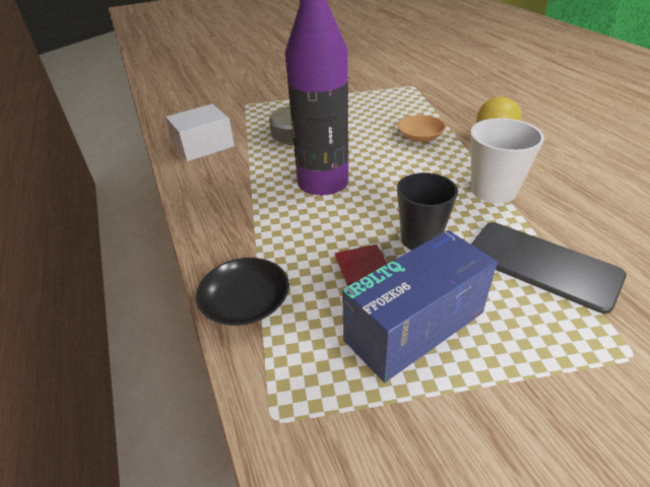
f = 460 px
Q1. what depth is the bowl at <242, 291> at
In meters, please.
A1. Approximately 0.504 metres.

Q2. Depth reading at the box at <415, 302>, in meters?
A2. Estimated at 0.389 metres.

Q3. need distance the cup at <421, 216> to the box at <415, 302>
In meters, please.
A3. Close to 0.142 metres.

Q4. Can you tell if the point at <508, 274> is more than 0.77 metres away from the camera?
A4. No.

